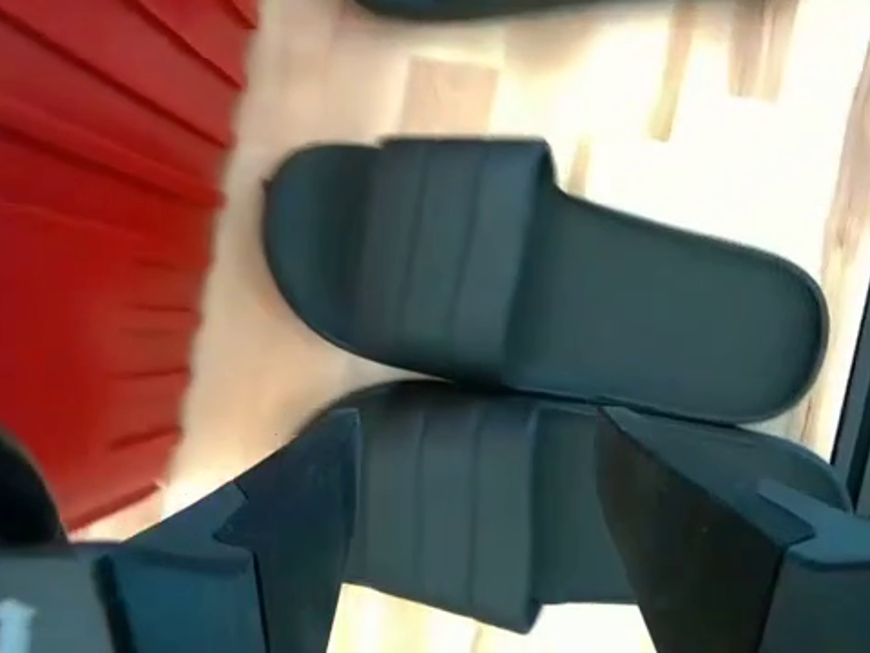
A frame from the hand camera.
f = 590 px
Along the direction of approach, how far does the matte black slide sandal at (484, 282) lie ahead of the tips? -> The matte black slide sandal at (484, 282) is 141 mm ahead.
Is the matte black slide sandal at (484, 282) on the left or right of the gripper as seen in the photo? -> Looks like right.
